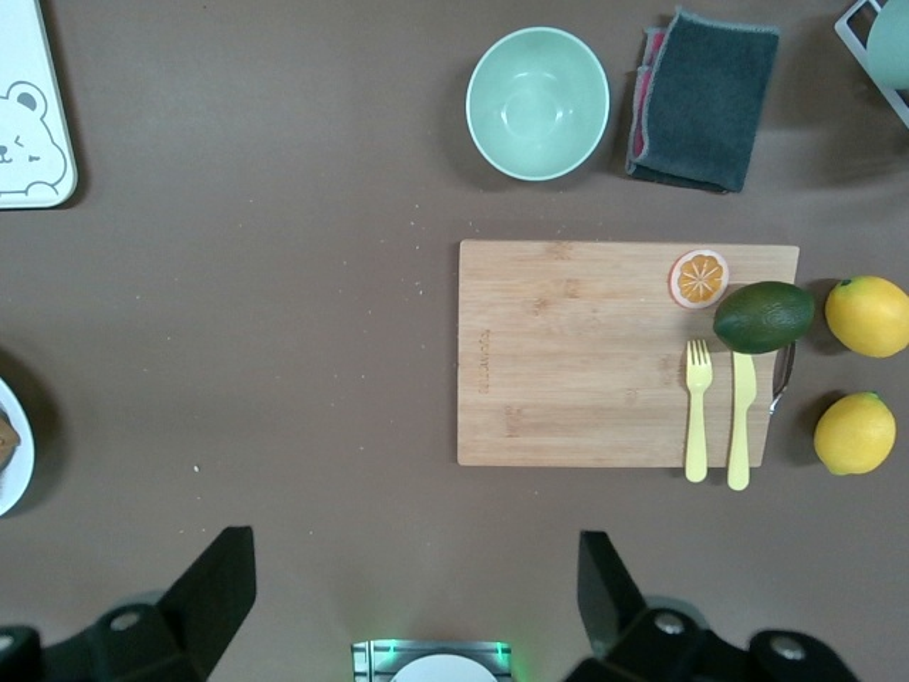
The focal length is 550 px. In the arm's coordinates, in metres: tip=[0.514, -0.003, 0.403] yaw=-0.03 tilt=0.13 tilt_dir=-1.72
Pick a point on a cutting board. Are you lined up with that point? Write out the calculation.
Cutting board: pixel (573, 330)
Where the gripper would land: (449, 304)
Error right in the picture: about 0.123 m
Error up in the picture: about -0.024 m
Picture right, in the arm's axes = (cos(yaw), sin(yaw)) = (cos(-0.03), sin(-0.03)) = (1.000, -0.030)
Picture up, in the arm's axes = (-sin(yaw), cos(yaw)) = (0.030, 1.000)
Move = error right * picture right + error up * picture up = 0.123 * (1.000, -0.030) + (-0.024) * (0.030, 1.000) = (0.122, -0.028) m
New position = tip + move = (0.514, -0.003) + (0.122, -0.028) = (0.636, -0.031) m
Distance to move = sqrt(0.122^2 + (-0.028)^2) = 0.125 m
Lined up (within 0.02 m)? 0.125 >= 0.02, so no
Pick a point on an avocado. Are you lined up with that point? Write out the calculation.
Avocado: pixel (761, 316)
Where the gripper would land: (449, 304)
Error right in the picture: about 0.279 m
Error up in the picture: about 0.000 m
Picture right, in the arm's axes = (cos(yaw), sin(yaw)) = (cos(-0.03), sin(-0.03)) = (1.000, -0.030)
Picture up, in the arm's axes = (-sin(yaw), cos(yaw)) = (0.030, 1.000)
Move = error right * picture right + error up * picture up = 0.279 * (1.000, -0.030) + 0.000 * (0.030, 1.000) = (0.279, -0.008) m
New position = tip + move = (0.514, -0.003) + (0.279, -0.008) = (0.793, -0.011) m
Distance to move = sqrt(0.279^2 + (-0.008)^2) = 0.279 m
Lined up (within 0.02 m)? 0.279 >= 0.02, so no
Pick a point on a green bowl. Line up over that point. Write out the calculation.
Green bowl: pixel (537, 91)
Where the gripper would land: (449, 304)
Error right in the picture: about 0.081 m
Error up in the picture: about 0.196 m
Picture right, in the arm's axes = (cos(yaw), sin(yaw)) = (cos(-0.03), sin(-0.03)) = (1.000, -0.030)
Picture up, in the arm's axes = (-sin(yaw), cos(yaw)) = (0.030, 1.000)
Move = error right * picture right + error up * picture up = 0.081 * (1.000, -0.030) + 0.196 * (0.030, 1.000) = (0.087, 0.194) m
New position = tip + move = (0.514, -0.003) + (0.087, 0.194) = (0.601, 0.191) m
Distance to move = sqrt(0.087^2 + 0.194^2) = 0.213 m
Lined up before the move (within 0.02 m)? 0.213 >= 0.02, so no
